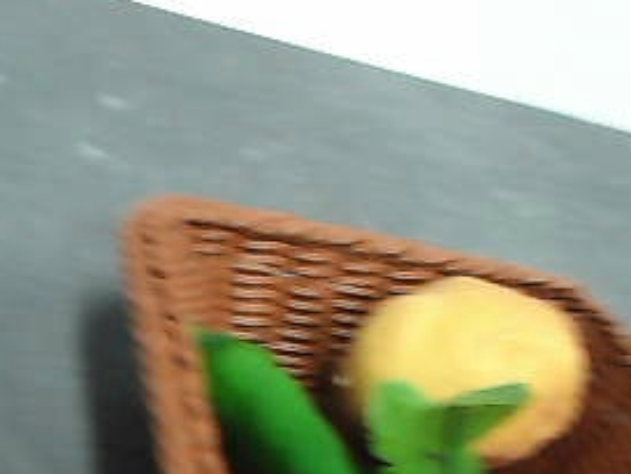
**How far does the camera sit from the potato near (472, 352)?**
331 mm

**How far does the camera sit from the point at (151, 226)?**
337 mm

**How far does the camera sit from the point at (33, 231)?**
436 mm

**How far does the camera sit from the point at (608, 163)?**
837 mm

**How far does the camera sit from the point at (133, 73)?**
645 mm

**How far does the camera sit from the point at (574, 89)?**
881 mm

